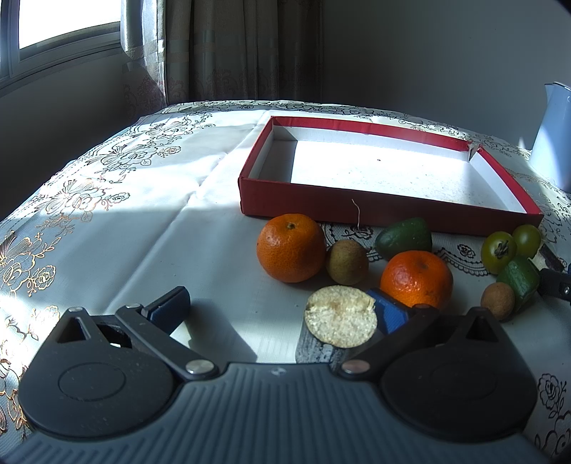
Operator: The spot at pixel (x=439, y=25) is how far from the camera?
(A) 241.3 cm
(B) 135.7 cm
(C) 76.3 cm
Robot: C
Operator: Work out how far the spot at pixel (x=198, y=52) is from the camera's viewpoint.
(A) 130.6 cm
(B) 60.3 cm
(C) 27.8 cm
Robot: B
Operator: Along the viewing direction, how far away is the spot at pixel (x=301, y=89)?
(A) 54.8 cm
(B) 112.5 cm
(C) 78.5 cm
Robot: B
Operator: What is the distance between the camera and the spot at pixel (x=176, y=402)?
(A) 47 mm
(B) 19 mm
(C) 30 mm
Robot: A
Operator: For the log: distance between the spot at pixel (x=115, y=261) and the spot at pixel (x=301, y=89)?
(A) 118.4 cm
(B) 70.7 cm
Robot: A
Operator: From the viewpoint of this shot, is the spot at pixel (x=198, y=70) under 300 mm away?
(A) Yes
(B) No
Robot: B
